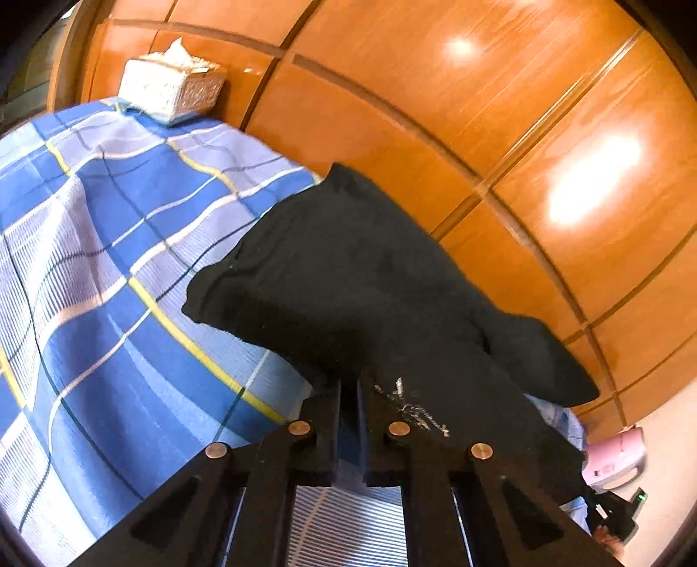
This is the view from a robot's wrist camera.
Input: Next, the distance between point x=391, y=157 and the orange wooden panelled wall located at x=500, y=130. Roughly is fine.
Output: About 6 inches, straight-line.
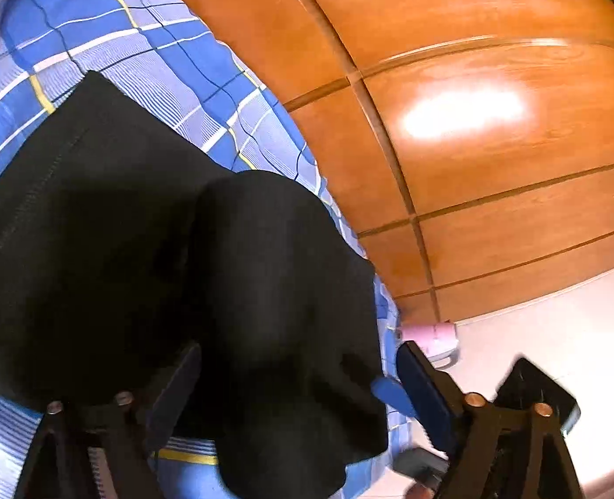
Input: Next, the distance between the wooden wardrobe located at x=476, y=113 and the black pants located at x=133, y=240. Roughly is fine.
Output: About 22 inches, straight-line.
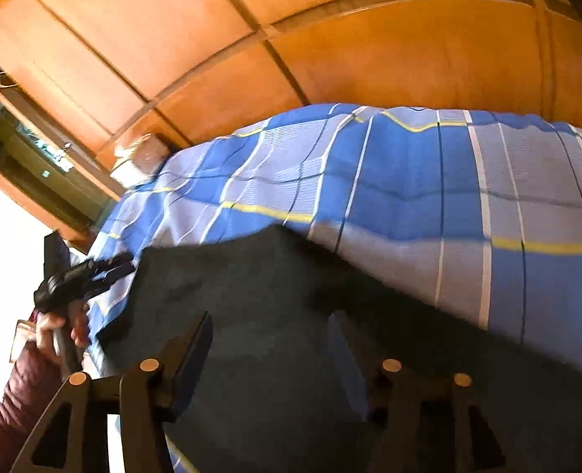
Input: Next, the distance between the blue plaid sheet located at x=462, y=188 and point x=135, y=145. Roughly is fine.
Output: About 28 inches, straight-line.
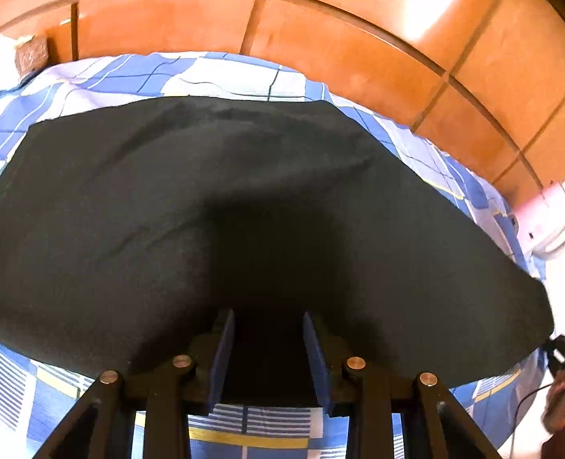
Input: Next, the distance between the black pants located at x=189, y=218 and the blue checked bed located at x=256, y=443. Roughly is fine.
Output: About 5 inches, straight-line.
